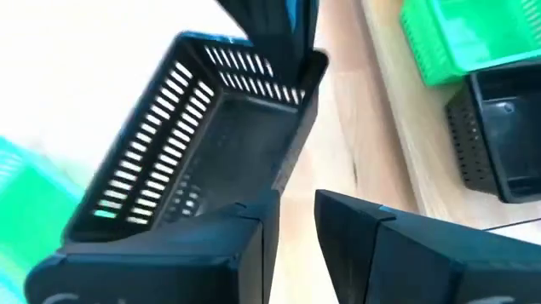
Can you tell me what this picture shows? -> A close view past dark gripper fingers shows black and green plastic baskets around a light wooden surface, with a bright white area at the left.
camera to point (100, 25) distance pls
(Unit: mm) -> 326
Depth-wise, point (132, 192) or point (47, 71): which comes first? -> point (132, 192)
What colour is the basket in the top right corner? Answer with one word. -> Green
For this image, is the black basket at (203, 145) less than 100 mm away from the camera? -> nope
depth of point (391, 111)
(Unit: mm) -> 322
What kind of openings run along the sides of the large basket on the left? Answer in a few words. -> Rows of narrow slots
